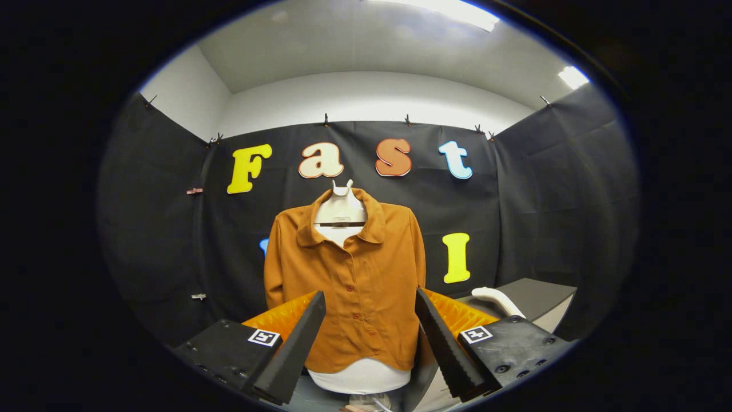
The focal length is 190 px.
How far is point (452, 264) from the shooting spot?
36.75 inches

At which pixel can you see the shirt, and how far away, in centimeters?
(349, 286), 41.9 centimeters

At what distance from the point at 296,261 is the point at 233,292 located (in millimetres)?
655

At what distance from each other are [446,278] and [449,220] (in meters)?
0.376

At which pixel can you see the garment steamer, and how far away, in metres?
[496, 298], 0.393 metres

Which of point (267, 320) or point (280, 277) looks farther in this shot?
point (280, 277)

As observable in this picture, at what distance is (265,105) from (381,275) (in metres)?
1.485

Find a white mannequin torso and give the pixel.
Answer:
(359,377)

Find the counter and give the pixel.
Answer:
(543,294)

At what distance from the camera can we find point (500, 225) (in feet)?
3.308

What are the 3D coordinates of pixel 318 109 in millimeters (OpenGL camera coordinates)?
(-341, 792, -1025)

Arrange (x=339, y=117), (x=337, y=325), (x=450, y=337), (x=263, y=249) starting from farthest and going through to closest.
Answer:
(x=339, y=117)
(x=263, y=249)
(x=337, y=325)
(x=450, y=337)

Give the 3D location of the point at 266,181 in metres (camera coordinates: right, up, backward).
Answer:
(-0.507, 0.185, -0.807)

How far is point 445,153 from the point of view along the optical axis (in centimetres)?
102.0

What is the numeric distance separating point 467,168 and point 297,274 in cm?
111.0

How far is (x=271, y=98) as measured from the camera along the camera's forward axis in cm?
102.9

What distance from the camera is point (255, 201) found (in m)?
0.779

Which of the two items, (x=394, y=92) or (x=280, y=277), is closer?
(x=280, y=277)

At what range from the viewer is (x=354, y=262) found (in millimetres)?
436

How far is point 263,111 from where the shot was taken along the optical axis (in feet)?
3.198

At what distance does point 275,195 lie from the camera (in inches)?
31.64
